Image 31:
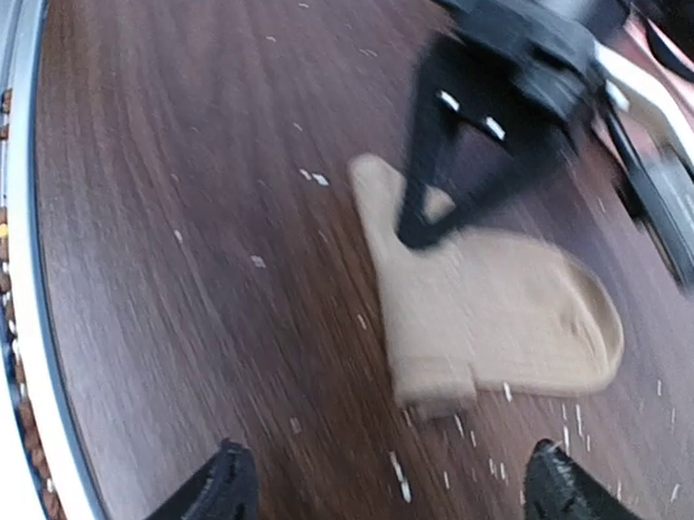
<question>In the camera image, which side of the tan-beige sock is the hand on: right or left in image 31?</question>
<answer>Left.</answer>
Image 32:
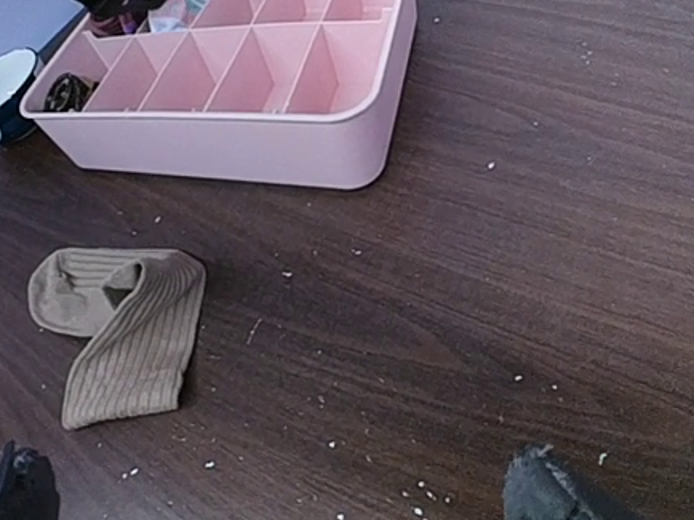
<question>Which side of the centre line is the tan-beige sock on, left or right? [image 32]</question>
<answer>Left.</answer>
